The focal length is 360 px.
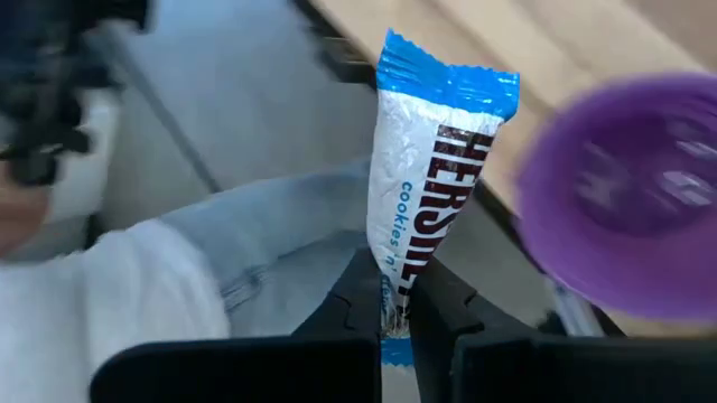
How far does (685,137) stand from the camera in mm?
278

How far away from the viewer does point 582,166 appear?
0.314 metres

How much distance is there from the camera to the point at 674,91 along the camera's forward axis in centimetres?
21.1

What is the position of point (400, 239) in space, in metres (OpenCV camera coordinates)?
(0.008, 0.009, 0.084)

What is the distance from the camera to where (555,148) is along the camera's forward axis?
0.833ft

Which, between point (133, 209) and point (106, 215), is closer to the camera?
point (133, 209)

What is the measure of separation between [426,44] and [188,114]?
2042mm

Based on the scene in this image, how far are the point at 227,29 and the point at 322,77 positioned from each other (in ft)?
2.092

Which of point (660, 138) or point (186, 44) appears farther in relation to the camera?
point (186, 44)

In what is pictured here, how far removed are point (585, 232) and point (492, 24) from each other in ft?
0.689

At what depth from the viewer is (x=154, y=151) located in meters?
2.278

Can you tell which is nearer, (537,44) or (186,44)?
(537,44)

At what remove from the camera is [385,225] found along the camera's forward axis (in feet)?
0.278

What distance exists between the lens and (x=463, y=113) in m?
0.070

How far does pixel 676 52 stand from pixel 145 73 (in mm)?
2660

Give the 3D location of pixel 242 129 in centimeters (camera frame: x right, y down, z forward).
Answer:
(-62.5, -36.6, 183.5)

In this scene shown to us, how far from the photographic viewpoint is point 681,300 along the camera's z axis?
22.8cm

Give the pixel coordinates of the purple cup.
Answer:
(627, 191)
